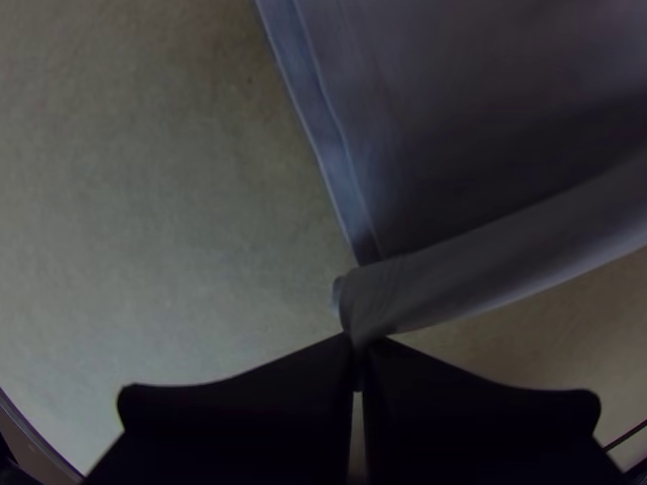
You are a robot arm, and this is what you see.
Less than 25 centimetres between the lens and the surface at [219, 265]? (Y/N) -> Y
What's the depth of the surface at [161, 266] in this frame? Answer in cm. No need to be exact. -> Roughly 13 centimetres
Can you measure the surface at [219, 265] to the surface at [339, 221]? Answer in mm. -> Roughly 48 millimetres
